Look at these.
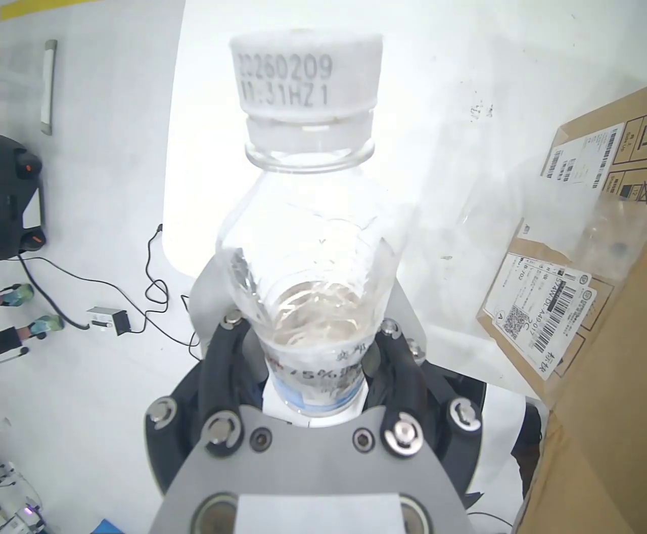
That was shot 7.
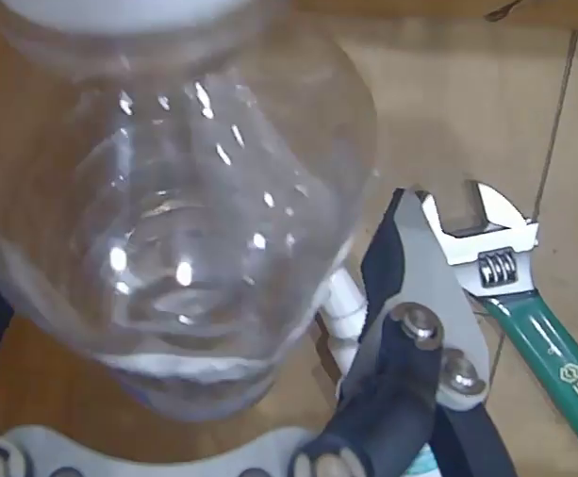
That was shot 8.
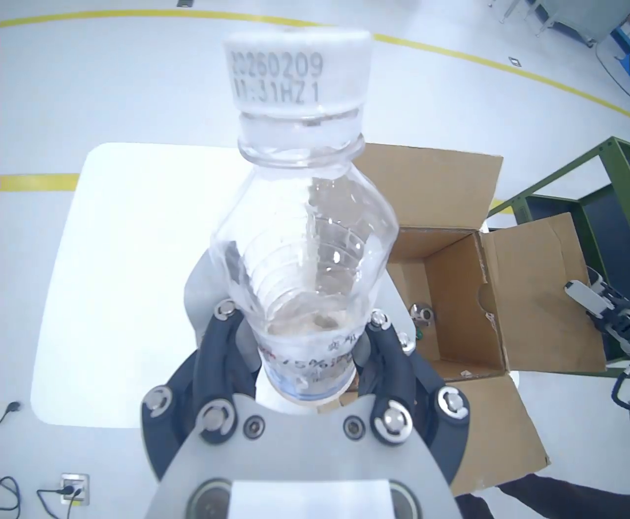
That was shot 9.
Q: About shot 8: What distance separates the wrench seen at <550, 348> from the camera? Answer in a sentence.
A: Measured from the camera, the wrench seen at <550, 348> is 0.204 m away.
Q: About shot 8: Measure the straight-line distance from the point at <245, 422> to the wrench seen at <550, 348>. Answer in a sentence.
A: The 3D distance between the point at <245, 422> and the wrench seen at <550, 348> comes to 0.126 m.
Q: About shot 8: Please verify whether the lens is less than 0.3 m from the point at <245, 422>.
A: Yes.
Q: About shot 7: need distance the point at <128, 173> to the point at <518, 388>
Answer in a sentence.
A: Between the point at <128, 173> and the point at <518, 388>, the distance is 1.598 m.
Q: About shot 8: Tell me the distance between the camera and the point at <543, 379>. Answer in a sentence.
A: The camera is separated from the point at <543, 379> by 0.208 m.
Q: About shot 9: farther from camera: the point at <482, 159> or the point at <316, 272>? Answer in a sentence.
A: In terms of distance to the camera, between the point at <482, 159> and the point at <316, 272> the larger belongs to the point at <482, 159>.
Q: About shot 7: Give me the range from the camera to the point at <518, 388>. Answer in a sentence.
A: The point at <518, 388> lies at roughly 0.311 m from the camera.
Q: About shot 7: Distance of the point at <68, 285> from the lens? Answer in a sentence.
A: In camera coordinates, the point at <68, 285> has a depth of 1.450 m.
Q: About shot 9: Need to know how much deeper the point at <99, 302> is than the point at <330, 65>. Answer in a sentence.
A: Along the depth axis, the point at <99, 302> lies beyond the point at <330, 65> by 0.386 m.
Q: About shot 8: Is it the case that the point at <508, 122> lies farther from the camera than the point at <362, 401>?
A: Yes.
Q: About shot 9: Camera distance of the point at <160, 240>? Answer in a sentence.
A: By my estimate, the point at <160, 240> is 0.489 m from the camera.
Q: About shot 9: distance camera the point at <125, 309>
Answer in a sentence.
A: From the lens, the point at <125, 309> is about 0.442 m away.
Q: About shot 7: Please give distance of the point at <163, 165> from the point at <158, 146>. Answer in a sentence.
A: Measured in 3D, the distance from the point at <163, 165> to the point at <158, 146> is 0.085 m.
